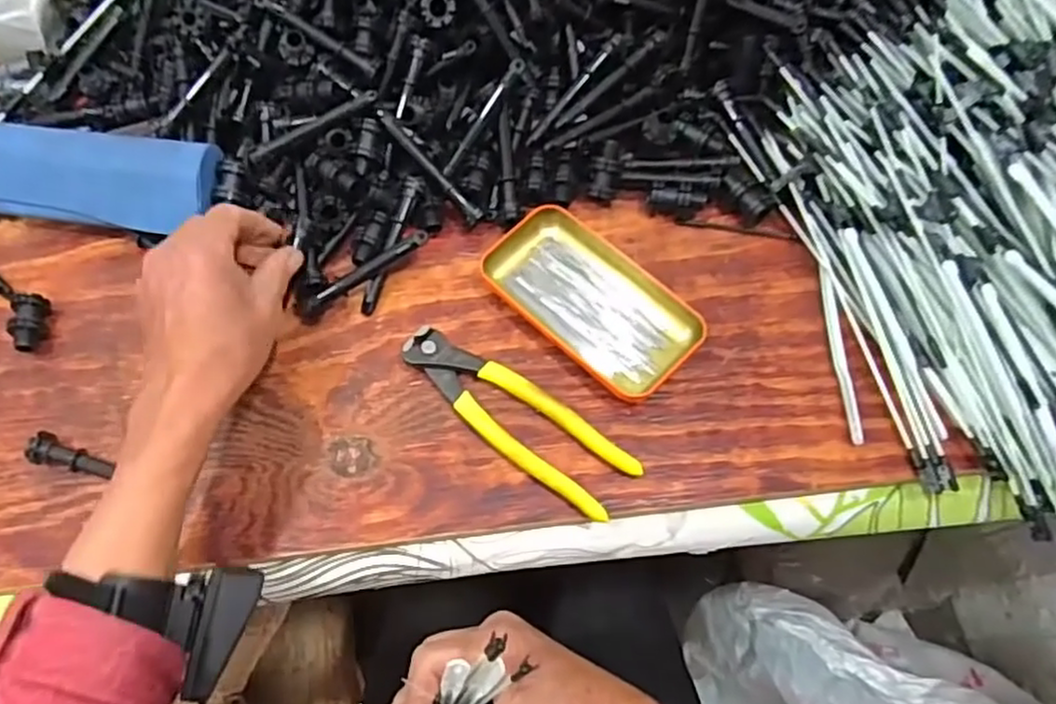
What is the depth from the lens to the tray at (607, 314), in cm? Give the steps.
Edges: (510, 230), (676, 371)
Actual size across the line of sight ~ 14.3 cm
Apparent size = sqrt((676 - 510)**2 + (371 - 230)**2) = 218 px
Focal length ~ 700 px
Distance = focal length * actual size / apparent size = 700 * 14.3 / 218 = 45.9 cm
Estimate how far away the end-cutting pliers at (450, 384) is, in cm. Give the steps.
Edges: (402, 356), (608, 511)
Actual size across the line of sight ~ 16.1 cm
Apparent size = sqrt((608 - 402)**2 + (511 - 356)**2) = 258 px
Distance = focal length * actual size / apparent size = 700 * 16.1 / 258 = 43.7 cm
